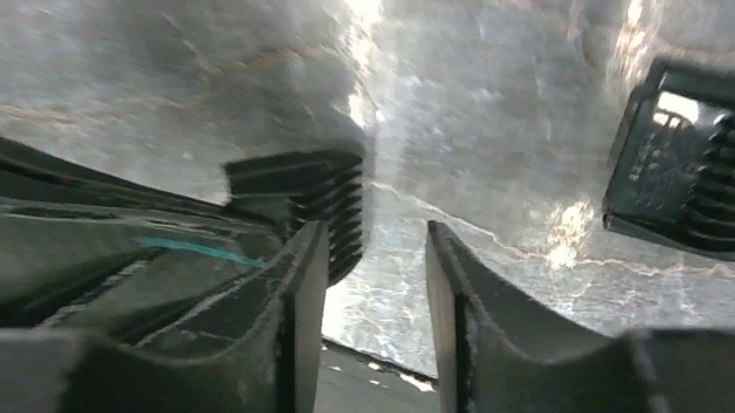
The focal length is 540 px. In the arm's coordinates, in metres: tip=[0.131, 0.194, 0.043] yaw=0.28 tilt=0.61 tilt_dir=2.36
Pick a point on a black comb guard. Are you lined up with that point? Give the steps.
Black comb guard: at (717, 154)
Where the gripper would land if lowered straight down: (410, 188)
Gap right in the image ≈ 0.086 m
Gap up in the image ≈ 0.024 m
Image right, in the arm's axes = (cos(yaw), sin(yaw)) = (cos(0.28), sin(0.28)) = (0.961, 0.276)
Image up, in the arm's axes = (-sin(yaw), cos(yaw)) = (-0.276, 0.961)
Move = gap right · image right + gap up · image up = 0.086 · (0.961, 0.276) + 0.024 · (-0.276, 0.961) = (0.076, 0.047) m
New position = tip + move = (0.131, 0.194) + (0.076, 0.047) = (0.207, 0.241) m
Length of the move = √(0.076² + 0.047²) = 0.089 m
Lined up (within 0.02 m)? 0.089 ≥ 0.02, so no
